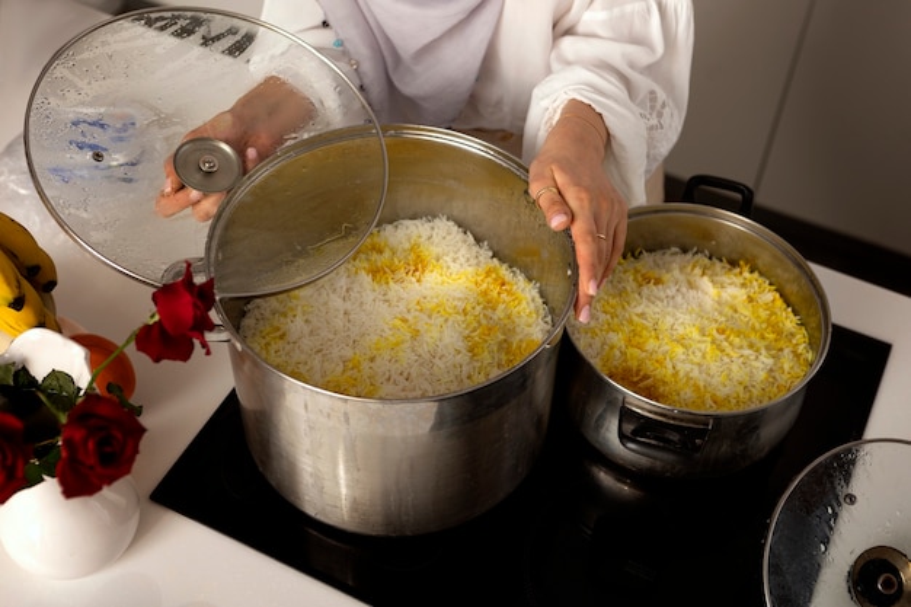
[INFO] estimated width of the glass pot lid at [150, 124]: 12.6in
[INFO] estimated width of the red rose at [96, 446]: 3.0in
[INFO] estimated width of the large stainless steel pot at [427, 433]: 13.4in
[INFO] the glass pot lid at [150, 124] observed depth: 51.5in
